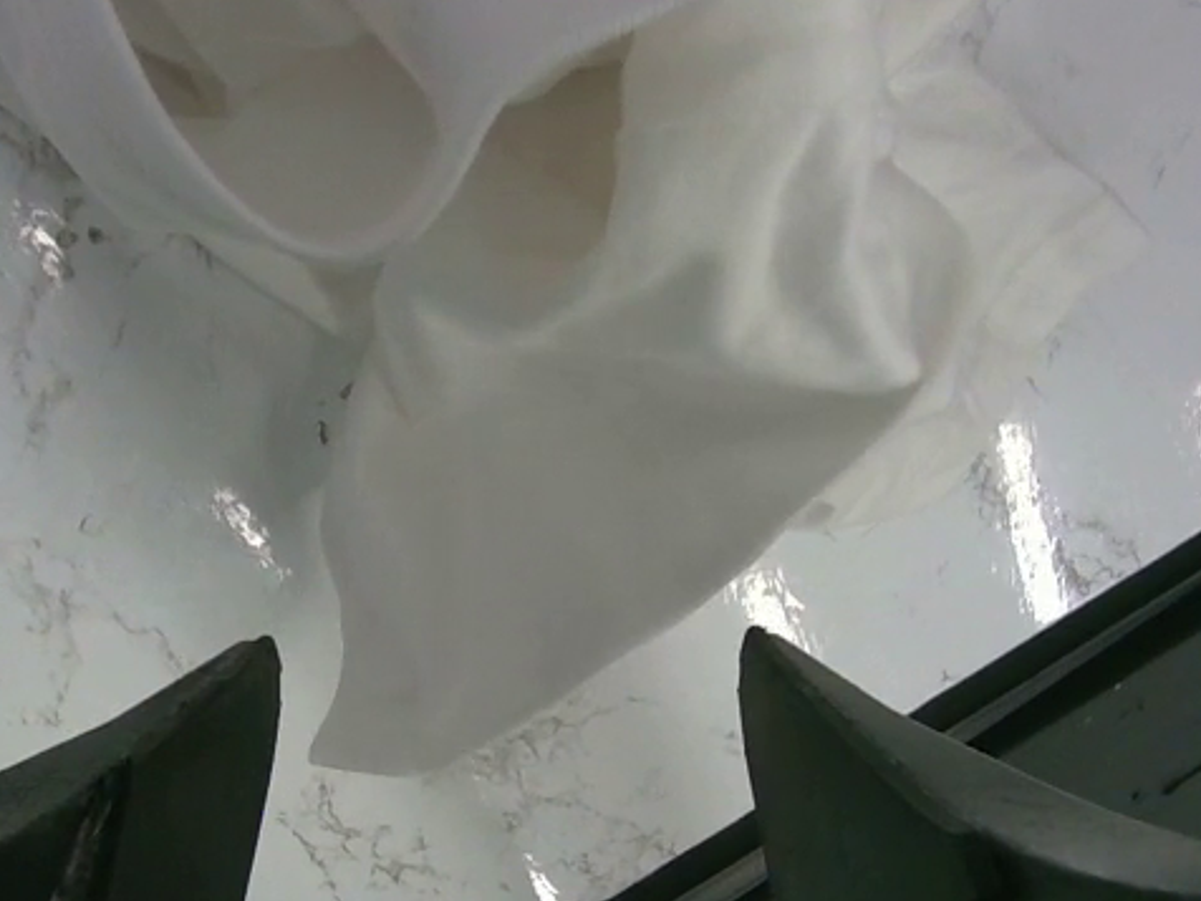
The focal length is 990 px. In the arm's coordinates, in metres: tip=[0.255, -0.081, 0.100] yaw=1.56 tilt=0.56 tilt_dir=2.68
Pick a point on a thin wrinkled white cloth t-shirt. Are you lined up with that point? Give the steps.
Thin wrinkled white cloth t-shirt: pixel (700, 256)
Going straight down, the gripper lands at: (435, 525)
Error right in the picture ≈ 0.027 m
Error up in the picture ≈ 0.058 m
Picture right, in the arm's axes = (cos(yaw), sin(yaw)) = (cos(1.56), sin(1.56)) = (0.011, 1.000)
Picture up, in the arm's axes = (-sin(yaw), cos(yaw)) = (-1.000, 0.011)
Move = error right × picture right + error up × picture up = 0.027 × (0.011, 1.000) + 0.058 × (-1.000, 0.011) = (-0.058, 0.028) m
Target = tip + move = (0.255, -0.081) + (-0.058, 0.028) = (0.197, -0.053) m
Length of the move = √((-0.058)² + 0.028²) = 0.064 m
Lined up (within 0.02 m)? 0.064 ≥ 0.02, so no
